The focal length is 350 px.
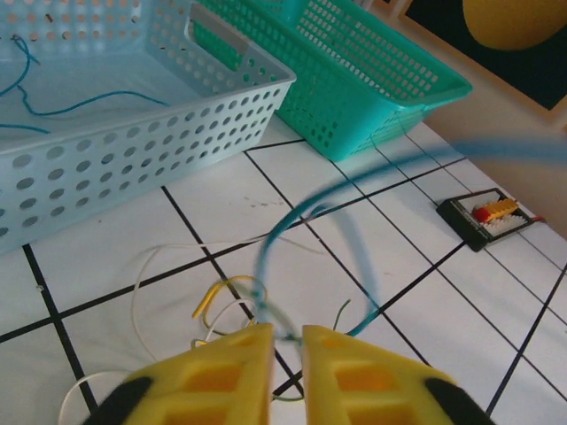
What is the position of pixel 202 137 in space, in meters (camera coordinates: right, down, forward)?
(-0.061, -0.059, 0.270)

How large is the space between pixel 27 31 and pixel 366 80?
1.436 feet

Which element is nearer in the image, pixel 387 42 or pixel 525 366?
pixel 525 366

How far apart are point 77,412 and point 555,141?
26.55 inches

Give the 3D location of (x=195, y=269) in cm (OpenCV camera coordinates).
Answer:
(-6.0, 3.8, 24.2)

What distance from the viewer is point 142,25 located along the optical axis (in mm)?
386

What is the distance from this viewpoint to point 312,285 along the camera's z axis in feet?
0.889

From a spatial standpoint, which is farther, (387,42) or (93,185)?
(387,42)

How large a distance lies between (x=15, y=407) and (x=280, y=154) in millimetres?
291

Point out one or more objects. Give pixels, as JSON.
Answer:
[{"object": "white cable", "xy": [134, 303]}, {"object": "yellow cable", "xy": [217, 297]}]

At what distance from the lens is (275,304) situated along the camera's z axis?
248mm

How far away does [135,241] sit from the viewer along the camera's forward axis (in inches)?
9.42

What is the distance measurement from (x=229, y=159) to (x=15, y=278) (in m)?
0.195

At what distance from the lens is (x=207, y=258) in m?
0.252

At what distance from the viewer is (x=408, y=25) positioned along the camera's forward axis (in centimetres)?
65.5

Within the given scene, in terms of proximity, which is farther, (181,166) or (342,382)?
(181,166)

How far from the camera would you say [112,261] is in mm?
223

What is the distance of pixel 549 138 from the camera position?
1.779 feet
